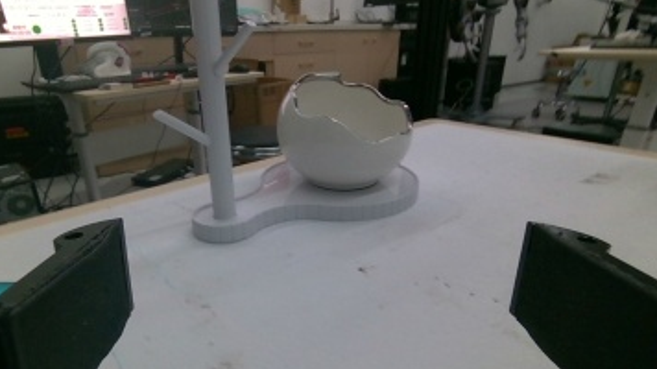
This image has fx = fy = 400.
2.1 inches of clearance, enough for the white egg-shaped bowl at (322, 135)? no
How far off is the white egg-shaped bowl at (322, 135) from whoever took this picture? 35.6 centimeters
